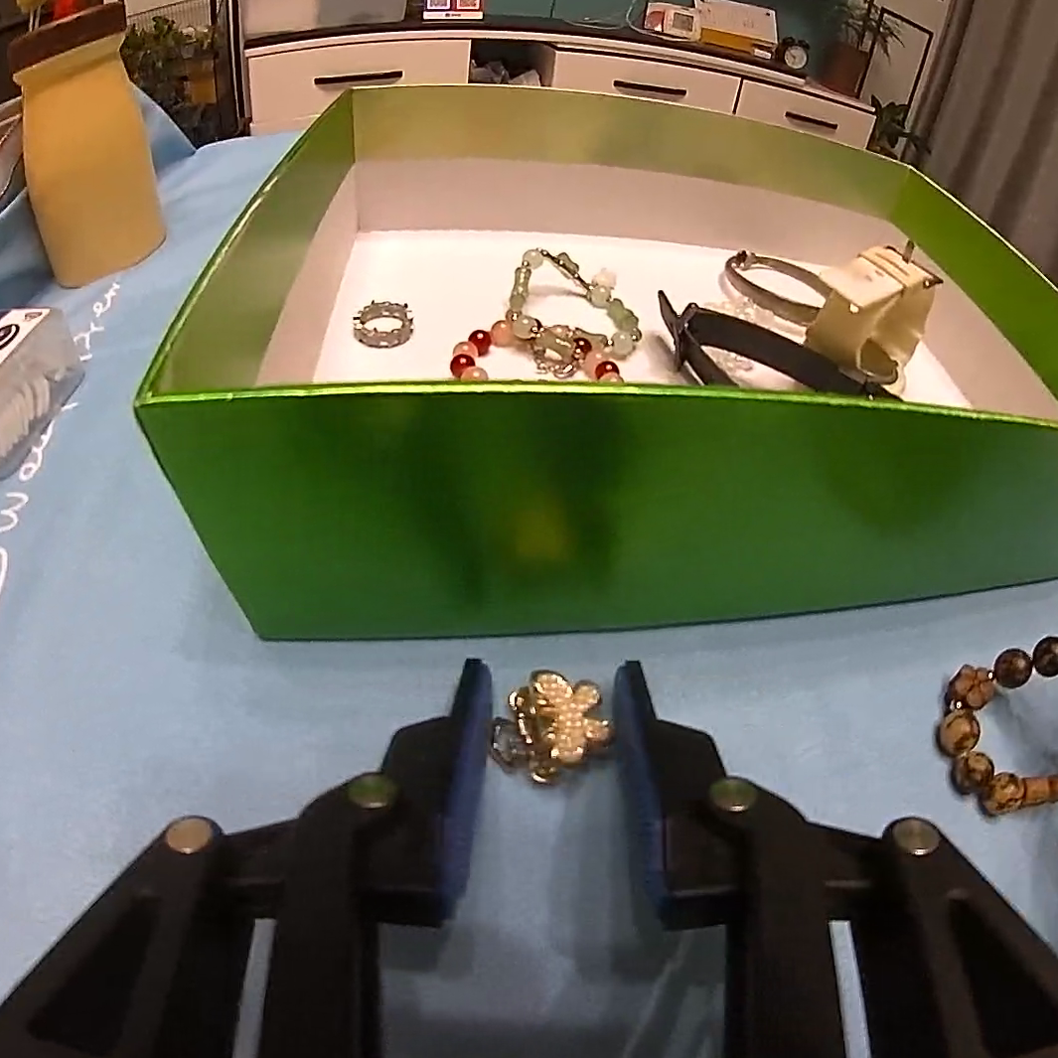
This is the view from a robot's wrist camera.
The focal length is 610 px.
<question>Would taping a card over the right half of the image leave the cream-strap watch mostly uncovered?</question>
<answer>no</answer>
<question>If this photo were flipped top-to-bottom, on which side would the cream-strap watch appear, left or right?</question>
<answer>right</answer>
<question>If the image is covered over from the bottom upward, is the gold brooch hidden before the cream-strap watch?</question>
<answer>yes</answer>
